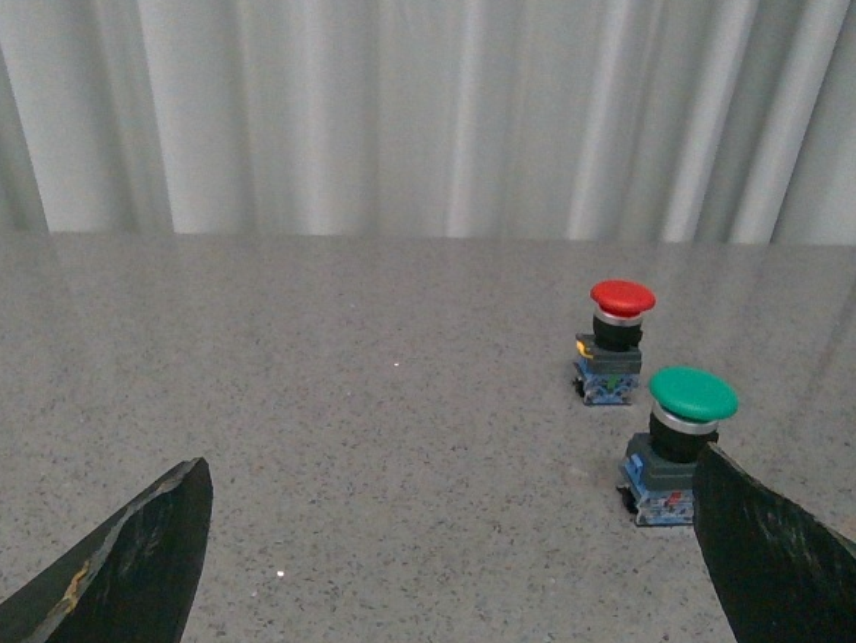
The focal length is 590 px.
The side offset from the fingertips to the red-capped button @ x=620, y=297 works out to 131 mm right.
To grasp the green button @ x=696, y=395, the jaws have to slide right.
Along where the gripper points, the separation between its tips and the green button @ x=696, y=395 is 137 mm.
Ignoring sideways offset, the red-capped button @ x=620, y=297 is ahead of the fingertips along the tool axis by 242 mm.
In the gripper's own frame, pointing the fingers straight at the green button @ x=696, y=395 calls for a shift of 129 mm right and 82 mm down.
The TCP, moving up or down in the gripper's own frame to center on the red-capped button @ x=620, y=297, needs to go 82 mm down.
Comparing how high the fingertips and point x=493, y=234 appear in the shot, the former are lower.
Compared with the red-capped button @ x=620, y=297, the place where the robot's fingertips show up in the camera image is lower.
